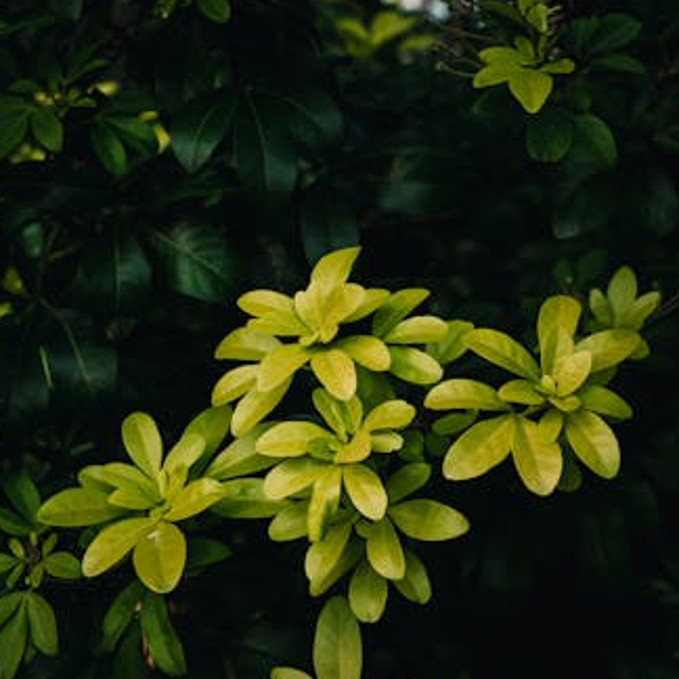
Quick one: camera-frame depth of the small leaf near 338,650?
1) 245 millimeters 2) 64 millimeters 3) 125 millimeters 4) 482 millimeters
4

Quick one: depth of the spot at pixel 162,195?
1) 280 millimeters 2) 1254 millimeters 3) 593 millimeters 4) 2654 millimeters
3

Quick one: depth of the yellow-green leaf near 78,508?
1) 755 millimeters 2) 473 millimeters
2

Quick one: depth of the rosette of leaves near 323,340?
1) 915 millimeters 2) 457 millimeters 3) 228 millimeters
2

